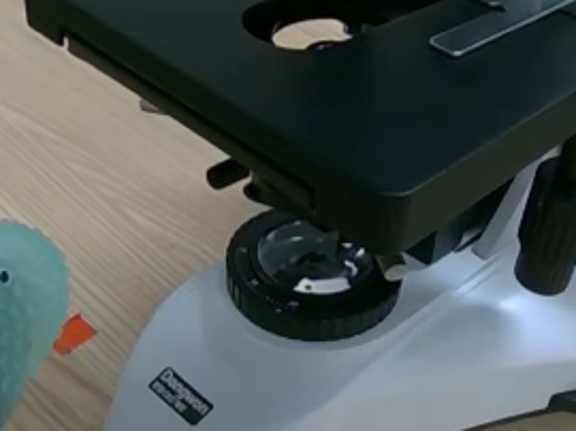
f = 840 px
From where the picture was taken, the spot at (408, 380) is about 29.7 cm away.
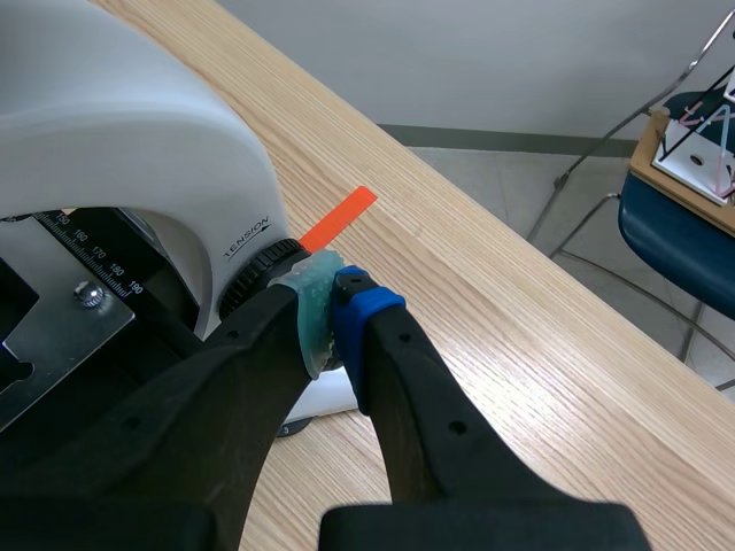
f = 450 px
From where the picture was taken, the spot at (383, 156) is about 43.7 cm away.
